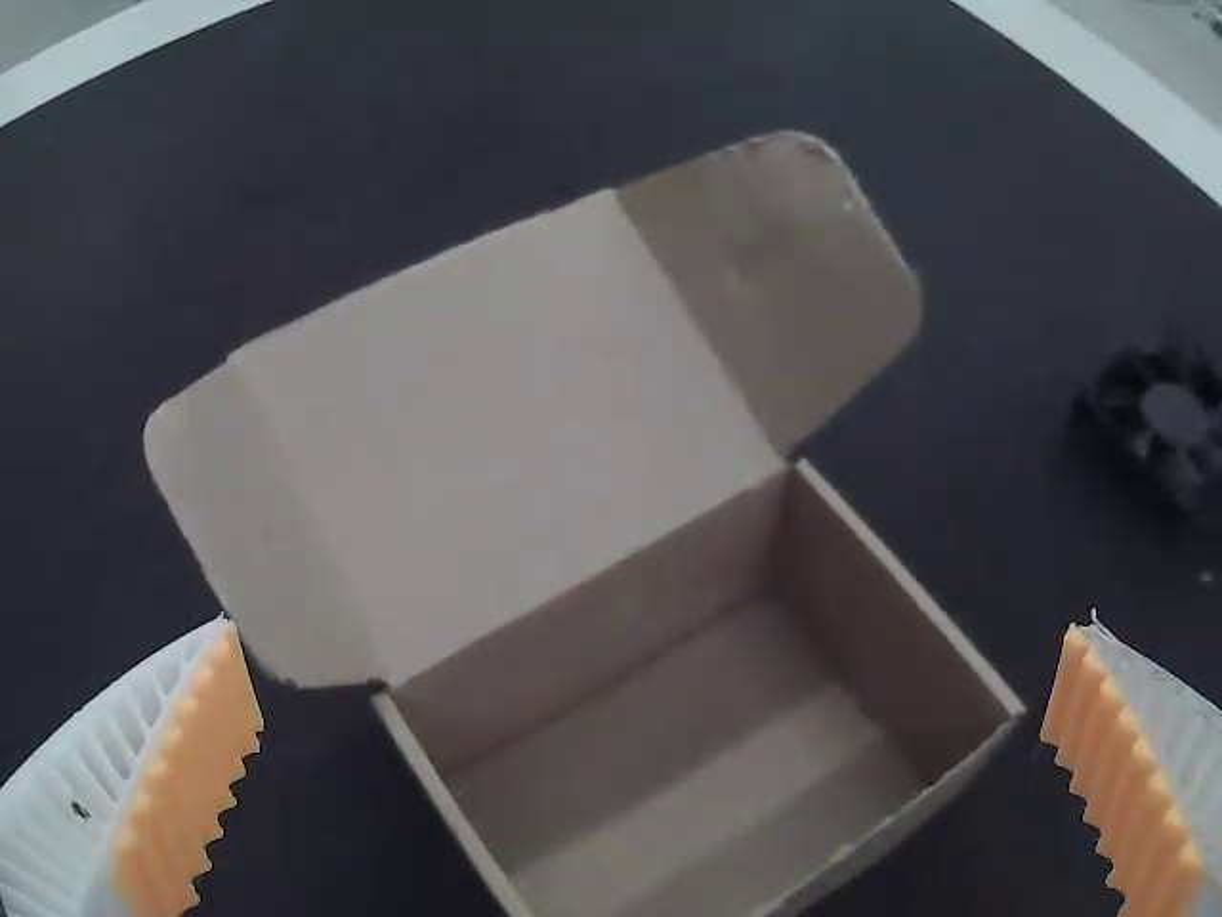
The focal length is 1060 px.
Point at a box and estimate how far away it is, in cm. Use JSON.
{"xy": [499, 491], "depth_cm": 35.2}
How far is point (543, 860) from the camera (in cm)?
38.0
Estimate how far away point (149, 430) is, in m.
0.252
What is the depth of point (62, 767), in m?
0.099
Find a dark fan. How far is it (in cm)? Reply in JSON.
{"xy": [1156, 402], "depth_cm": 48.3}
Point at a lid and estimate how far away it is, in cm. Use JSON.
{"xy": [409, 467], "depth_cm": 34.6}
